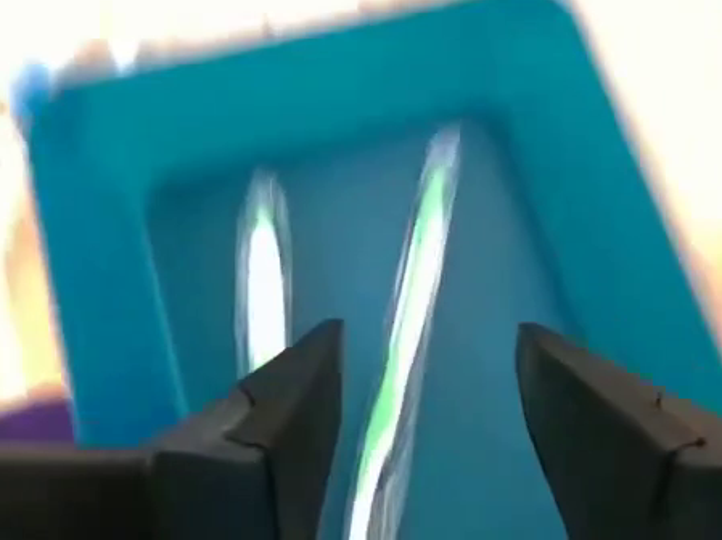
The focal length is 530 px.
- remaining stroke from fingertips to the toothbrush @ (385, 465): 0.061 meters.
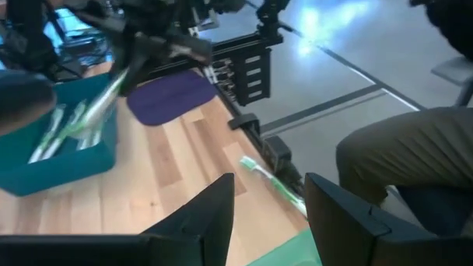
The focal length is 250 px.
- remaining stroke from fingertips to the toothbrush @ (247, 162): 0.299 meters.
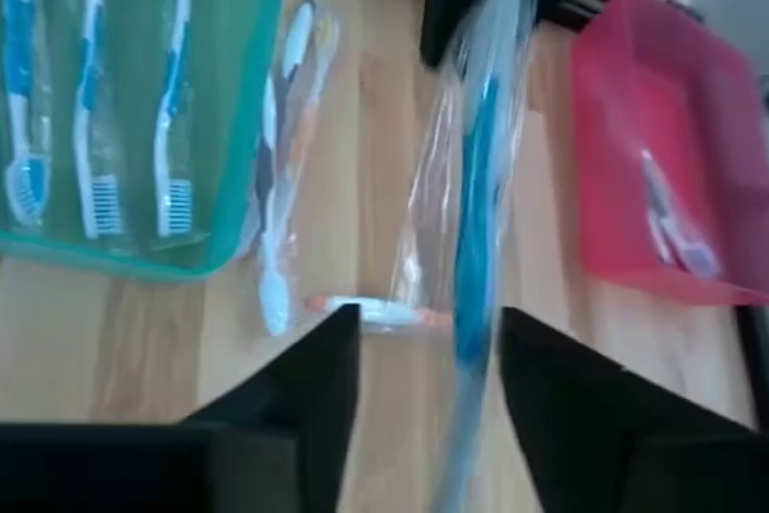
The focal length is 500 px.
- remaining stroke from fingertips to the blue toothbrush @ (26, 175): 0.123 meters.
